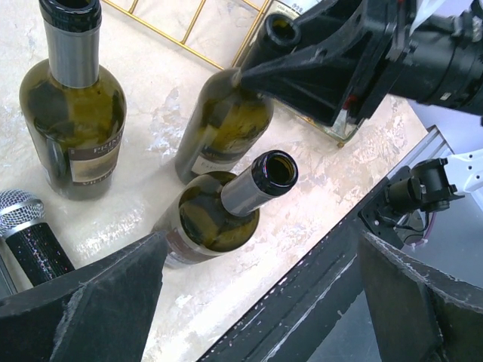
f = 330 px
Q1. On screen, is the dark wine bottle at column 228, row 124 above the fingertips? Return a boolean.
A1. True

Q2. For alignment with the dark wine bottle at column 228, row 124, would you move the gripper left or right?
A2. left

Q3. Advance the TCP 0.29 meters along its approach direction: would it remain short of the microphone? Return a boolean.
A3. False

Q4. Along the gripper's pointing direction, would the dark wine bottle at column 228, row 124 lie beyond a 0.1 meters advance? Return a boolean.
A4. True

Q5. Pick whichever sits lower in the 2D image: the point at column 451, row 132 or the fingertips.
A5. The fingertips

